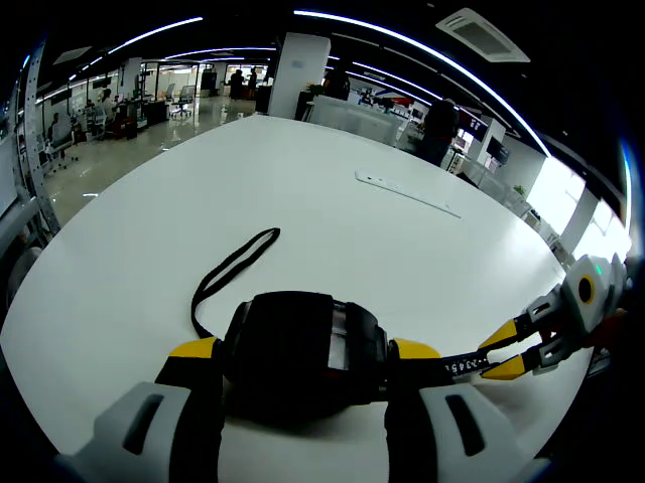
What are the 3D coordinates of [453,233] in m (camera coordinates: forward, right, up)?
(0.364, 0.284, 0.020)

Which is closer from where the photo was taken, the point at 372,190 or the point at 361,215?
the point at 361,215

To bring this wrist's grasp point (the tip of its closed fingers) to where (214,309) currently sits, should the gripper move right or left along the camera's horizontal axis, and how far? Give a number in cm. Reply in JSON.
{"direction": "left", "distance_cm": 8.5}

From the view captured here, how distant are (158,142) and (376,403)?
3.652 m

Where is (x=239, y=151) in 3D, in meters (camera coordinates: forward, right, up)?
(0.426, -0.164, 0.207)

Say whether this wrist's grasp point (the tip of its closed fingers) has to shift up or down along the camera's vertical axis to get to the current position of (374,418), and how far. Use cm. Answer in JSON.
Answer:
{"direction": "down", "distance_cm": 7.0}

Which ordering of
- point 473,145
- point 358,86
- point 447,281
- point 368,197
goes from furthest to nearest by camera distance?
point 358,86 → point 473,145 → point 368,197 → point 447,281

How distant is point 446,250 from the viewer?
310 millimetres

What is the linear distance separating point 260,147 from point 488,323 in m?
0.569

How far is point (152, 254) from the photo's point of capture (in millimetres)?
177

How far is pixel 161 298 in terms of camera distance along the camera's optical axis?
0.482 ft

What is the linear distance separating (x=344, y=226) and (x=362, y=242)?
1.33 inches

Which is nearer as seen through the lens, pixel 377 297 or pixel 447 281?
pixel 377 297

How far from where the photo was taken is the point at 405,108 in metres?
4.609

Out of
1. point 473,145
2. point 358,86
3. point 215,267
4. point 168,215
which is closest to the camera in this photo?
point 215,267

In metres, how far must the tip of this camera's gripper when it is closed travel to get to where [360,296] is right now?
0.097

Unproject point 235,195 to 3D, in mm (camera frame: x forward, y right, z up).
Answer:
(286, -110, 69)

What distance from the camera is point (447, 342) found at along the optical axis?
0.174 m

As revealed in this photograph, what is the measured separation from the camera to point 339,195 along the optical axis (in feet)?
1.156

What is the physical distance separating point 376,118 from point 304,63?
14.810 ft

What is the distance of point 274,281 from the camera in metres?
0.194

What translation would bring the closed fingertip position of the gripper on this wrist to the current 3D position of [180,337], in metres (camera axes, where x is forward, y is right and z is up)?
(0.014, -0.104, -0.013)

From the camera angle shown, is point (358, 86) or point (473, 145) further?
point (358, 86)

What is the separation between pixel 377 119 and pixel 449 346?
104.0 cm

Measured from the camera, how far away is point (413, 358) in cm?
8.1

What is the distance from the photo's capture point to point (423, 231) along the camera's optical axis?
0.332 metres

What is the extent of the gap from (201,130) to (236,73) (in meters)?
3.164
